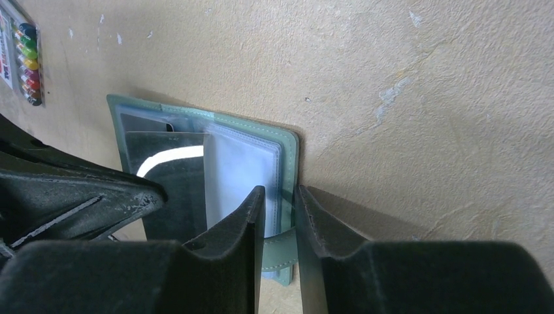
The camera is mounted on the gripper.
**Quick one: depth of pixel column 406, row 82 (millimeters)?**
106 mm.

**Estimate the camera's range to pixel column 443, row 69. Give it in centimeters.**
9.8 cm.

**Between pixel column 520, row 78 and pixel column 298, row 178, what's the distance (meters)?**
0.097 m.

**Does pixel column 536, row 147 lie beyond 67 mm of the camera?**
Yes.

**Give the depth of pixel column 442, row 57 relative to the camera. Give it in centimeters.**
9.7 cm.

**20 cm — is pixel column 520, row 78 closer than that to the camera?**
Yes.

